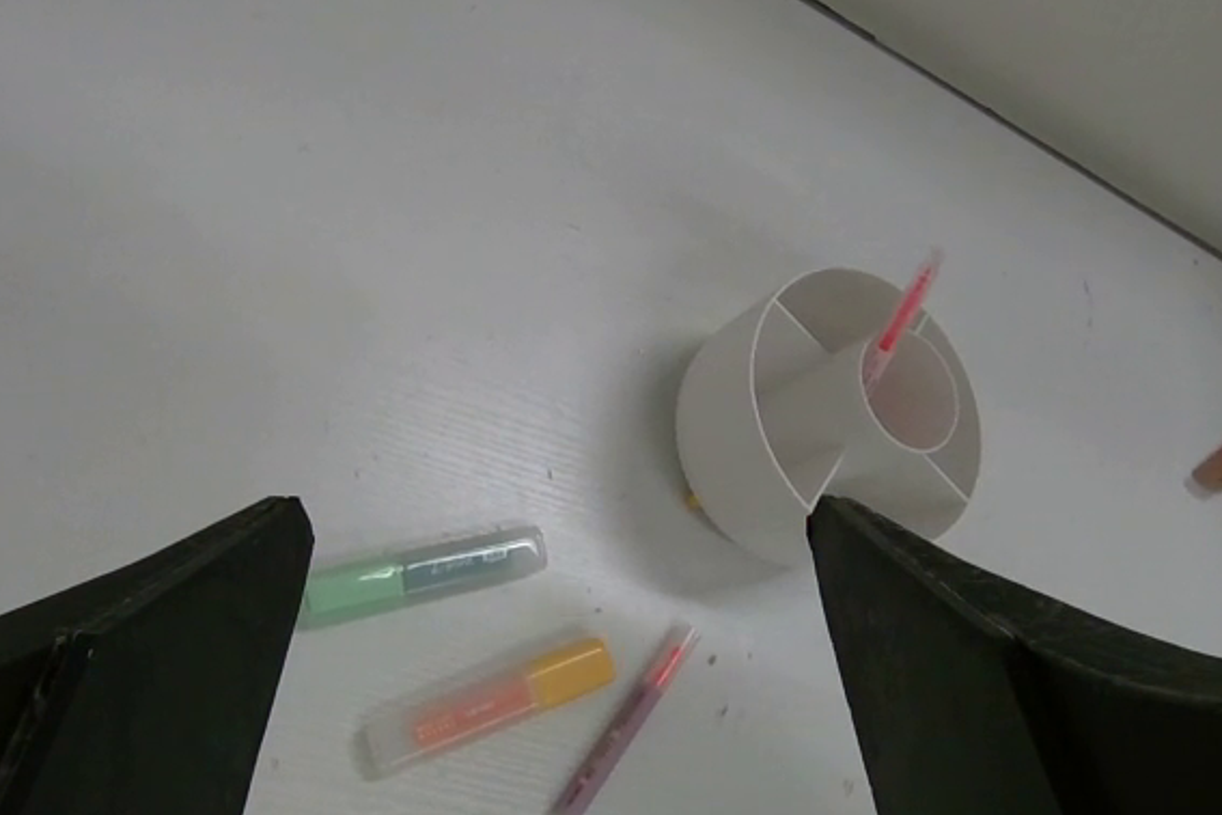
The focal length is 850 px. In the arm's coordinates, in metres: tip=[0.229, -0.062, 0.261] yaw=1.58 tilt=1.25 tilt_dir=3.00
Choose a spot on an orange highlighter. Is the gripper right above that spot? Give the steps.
Orange highlighter: pixel (496, 699)
Where the gripper would land: (340, 631)
Offset right in the image ≈ 0.070 m
Offset up in the image ≈ -0.029 m
Image right, in the arm's axes = (cos(yaw), sin(yaw)) = (cos(1.58), sin(1.58)) = (-0.009, 1.000)
Image up, in the arm's axes = (-sin(yaw), cos(yaw)) = (-1.000, -0.009)
Move = offset right * image right + offset up * image up = 0.070 * (-0.009, 1.000) + (-0.029) * (-1.000, -0.009) = (0.028, 0.070) m
Target = tip + move = (0.229, -0.062) + (0.028, 0.070) = (0.257, 0.008) m
Length of the move = sqrt(0.028^2 + 0.070^2) = 0.075 m
Lined up (within 0.02 m)? 0.075 >= 0.02, so no
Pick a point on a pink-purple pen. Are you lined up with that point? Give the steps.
Pink-purple pen: pixel (578, 792)
Where the gripper would land: (340, 631)
Offset right in the image ≈ 0.113 m
Offset up in the image ≈ -0.070 m
Image right, in the arm's axes = (cos(yaw), sin(yaw)) = (cos(1.58), sin(1.58)) = (-0.009, 1.000)
Image up, in the arm's axes = (-sin(yaw), cos(yaw)) = (-1.000, -0.009)
Move = offset right * image right + offset up * image up = 0.113 * (-0.009, 1.000) + (-0.070) * (-1.000, -0.009) = (0.069, 0.114) m
Target = tip + move = (0.229, -0.062) + (0.069, 0.114) = (0.298, 0.052) m
Length of the move = sqrt(0.069^2 + 0.114^2) = 0.133 m
Lined up (within 0.02 m)? 0.133 >= 0.02, so no
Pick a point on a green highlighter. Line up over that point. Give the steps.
Green highlighter: pixel (382, 583)
Where the gripper would land: (340, 631)
Offset right in the image ≈ 0.014 m
Offset up in the image ≈ 0.020 m
Image right, in the arm's axes = (cos(yaw), sin(yaw)) = (cos(1.58), sin(1.58)) = (-0.009, 1.000)
Image up, in the arm's axes = (-sin(yaw), cos(yaw)) = (-1.000, -0.009)
Move = offset right * image right + offset up * image up = 0.014 * (-0.009, 1.000) + 0.020 * (-1.000, -0.009) = (-0.020, 0.014) m
Target = tip + move = (0.229, -0.062) + (-0.020, 0.014) = (0.209, -0.048) m
Length of the move = sqrt((-0.020)^2 + 0.014^2) = 0.024 m
Lined up already (within 0.02 m)? 0.024 >= 0.02, so no
